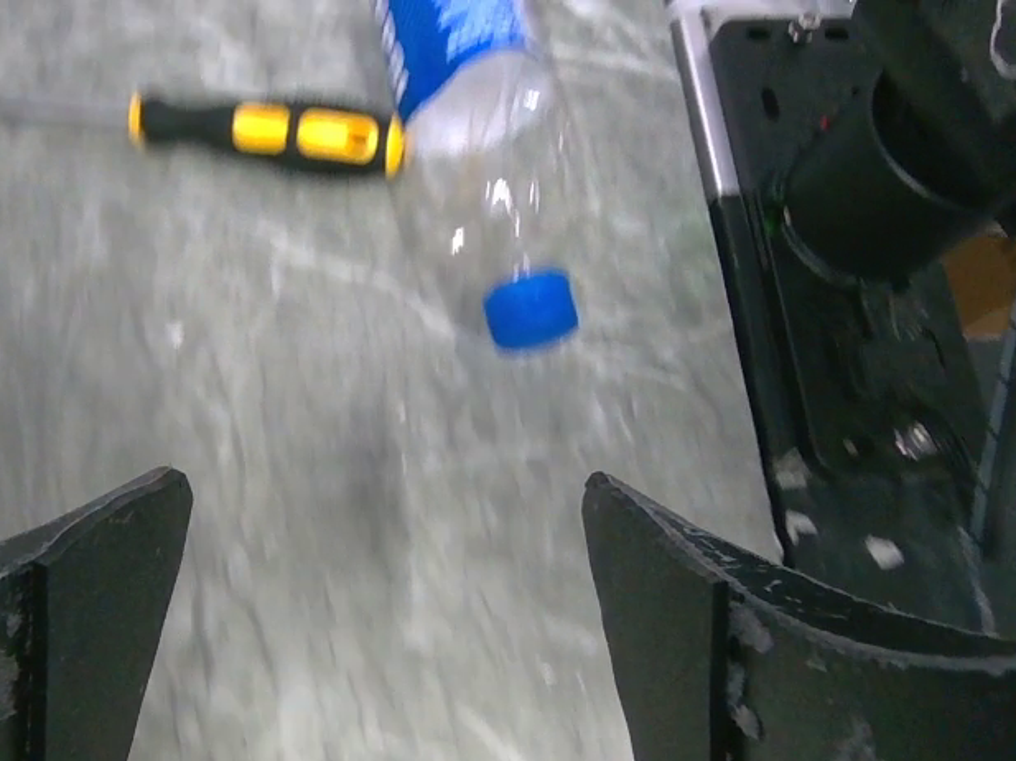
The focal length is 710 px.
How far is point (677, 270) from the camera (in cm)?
28.0
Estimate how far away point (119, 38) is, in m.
0.298
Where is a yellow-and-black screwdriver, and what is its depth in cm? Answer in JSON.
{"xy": [315, 135], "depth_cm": 25.6}
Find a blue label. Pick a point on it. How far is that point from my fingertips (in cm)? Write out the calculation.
Where the fingertips would meet: at (383, 483), depth: about 14.9 cm
Blue label: at (437, 32), depth: about 24.7 cm
Ahead = object depth - fingertip depth = 24.7 - 14.9 = 9.8 cm
Right of the fingertips: about 1.4 cm
Down from the fingertips: about -14.6 cm
Distance = sqrt(ahead^2 + right^2 + down^2) = sqrt(9.8^2 + 1.4^2 + (-14.6)^2) = 17.6 cm
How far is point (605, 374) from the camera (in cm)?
26.6
